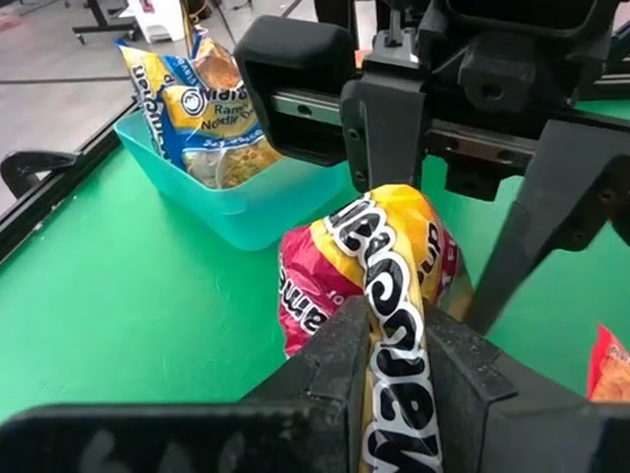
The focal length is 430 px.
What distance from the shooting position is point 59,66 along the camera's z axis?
11.729 ft

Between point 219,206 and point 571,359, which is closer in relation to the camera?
point 571,359

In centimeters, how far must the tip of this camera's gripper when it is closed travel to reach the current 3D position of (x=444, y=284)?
1.9

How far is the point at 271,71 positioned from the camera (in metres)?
0.166

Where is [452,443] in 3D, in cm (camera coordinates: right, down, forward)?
(2.4, 3.5, 7.1)

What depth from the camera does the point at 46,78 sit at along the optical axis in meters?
3.412

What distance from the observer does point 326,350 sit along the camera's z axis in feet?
0.245

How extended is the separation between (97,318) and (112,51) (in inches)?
156.97

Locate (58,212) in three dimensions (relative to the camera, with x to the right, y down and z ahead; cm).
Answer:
(-24.3, -2.3, 42.3)

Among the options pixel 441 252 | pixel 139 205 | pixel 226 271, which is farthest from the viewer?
pixel 139 205

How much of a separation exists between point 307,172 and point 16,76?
13.654 ft

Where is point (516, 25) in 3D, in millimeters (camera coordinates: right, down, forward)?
(64, -67, 131)

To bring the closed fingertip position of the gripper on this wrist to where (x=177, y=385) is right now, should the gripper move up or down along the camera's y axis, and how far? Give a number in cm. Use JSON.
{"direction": "down", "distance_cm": 6.9}

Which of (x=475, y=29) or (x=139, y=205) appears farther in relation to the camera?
(x=139, y=205)

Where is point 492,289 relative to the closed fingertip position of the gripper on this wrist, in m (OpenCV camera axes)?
(0.032, -0.005, 0.010)

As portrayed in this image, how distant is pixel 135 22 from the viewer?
151.72 inches

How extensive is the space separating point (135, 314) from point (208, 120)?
153mm

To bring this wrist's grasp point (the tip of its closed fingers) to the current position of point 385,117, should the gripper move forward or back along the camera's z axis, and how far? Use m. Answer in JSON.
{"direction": "forward", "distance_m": 0.030}

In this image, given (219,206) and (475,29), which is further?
(219,206)

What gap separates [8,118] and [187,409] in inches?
142.02

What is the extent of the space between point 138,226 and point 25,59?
4410 mm

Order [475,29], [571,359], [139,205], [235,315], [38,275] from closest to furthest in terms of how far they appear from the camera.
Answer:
[475,29] < [571,359] < [235,315] < [38,275] < [139,205]

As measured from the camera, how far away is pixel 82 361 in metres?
0.286

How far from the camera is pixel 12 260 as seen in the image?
1.246 feet

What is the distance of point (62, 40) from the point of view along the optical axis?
408.9cm

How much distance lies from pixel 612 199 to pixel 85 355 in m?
0.307

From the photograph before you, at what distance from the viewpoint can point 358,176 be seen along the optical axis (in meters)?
0.172
